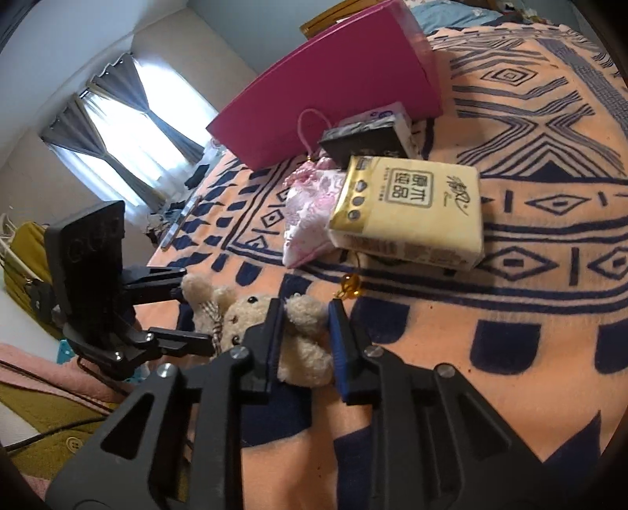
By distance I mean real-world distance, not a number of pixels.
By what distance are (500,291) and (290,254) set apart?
0.126 metres

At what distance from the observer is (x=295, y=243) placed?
158 mm

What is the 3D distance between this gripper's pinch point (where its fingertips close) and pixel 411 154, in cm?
11.8

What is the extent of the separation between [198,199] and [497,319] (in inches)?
21.30

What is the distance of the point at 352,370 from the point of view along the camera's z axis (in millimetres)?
72

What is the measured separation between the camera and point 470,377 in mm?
69

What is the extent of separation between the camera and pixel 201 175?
7.306ft

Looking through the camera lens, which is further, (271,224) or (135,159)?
(135,159)

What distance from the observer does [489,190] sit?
0.106 metres

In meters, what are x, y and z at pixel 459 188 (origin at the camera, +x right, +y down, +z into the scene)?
(0.073, -0.027, 0.095)

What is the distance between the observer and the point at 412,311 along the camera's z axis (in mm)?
103

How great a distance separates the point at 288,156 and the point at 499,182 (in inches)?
9.78

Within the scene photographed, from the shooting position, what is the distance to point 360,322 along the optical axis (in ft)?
0.387

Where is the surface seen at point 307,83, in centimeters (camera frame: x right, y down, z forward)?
(0.3, -15.1, 18.8)

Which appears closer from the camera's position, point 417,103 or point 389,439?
point 389,439

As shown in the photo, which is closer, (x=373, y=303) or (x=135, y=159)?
(x=373, y=303)

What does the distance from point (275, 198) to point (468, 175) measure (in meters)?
0.200

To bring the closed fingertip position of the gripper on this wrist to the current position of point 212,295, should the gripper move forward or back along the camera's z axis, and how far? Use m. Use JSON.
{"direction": "forward", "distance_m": 0.023}

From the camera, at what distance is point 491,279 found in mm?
85

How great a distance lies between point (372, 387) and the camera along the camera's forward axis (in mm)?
65

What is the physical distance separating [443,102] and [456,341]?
208 mm

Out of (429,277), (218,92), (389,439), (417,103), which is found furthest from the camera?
(218,92)

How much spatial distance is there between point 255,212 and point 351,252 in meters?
0.154

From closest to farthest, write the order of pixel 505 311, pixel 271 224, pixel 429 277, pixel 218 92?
1. pixel 505 311
2. pixel 429 277
3. pixel 271 224
4. pixel 218 92

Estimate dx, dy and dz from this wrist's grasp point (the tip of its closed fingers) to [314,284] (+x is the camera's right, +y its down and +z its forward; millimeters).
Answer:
(5, -12, 25)

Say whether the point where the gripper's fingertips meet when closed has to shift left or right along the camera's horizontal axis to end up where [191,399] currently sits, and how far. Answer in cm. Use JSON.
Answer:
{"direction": "left", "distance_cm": 3.9}

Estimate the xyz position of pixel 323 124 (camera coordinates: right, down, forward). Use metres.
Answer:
(0.020, -0.127, 0.230)
